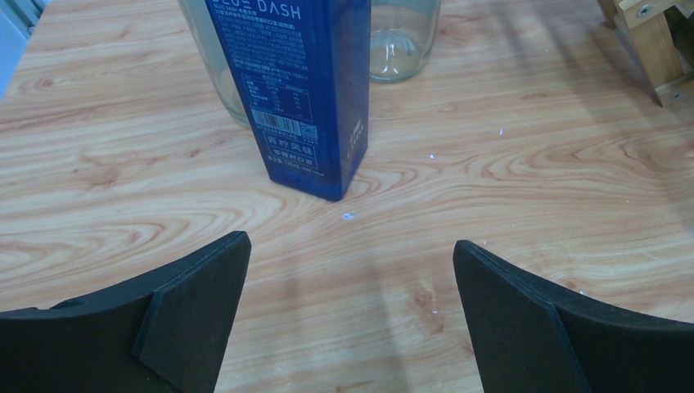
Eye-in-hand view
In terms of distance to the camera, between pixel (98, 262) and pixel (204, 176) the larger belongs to pixel (204, 176).
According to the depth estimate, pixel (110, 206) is 25.5cm from the camera.
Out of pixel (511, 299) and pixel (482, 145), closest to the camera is pixel (511, 299).
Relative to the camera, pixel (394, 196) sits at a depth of 25.6cm.
